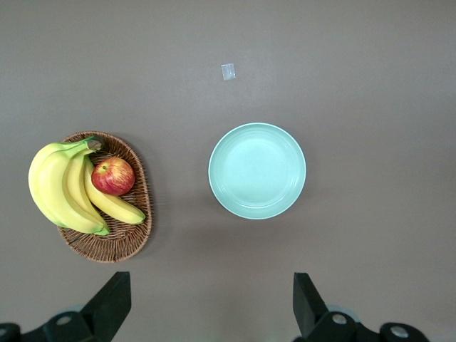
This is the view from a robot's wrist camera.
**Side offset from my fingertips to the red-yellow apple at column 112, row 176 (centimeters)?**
Estimate: 21.3 centimeters to the left.

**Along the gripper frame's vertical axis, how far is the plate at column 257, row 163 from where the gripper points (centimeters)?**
It's 4.8 centimeters up in the gripper's frame.

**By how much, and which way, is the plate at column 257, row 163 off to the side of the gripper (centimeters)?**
From here, 6.6 centimeters to the right.

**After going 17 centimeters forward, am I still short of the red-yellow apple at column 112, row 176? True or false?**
True.

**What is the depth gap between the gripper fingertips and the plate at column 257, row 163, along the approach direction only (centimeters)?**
41.8 centimeters.

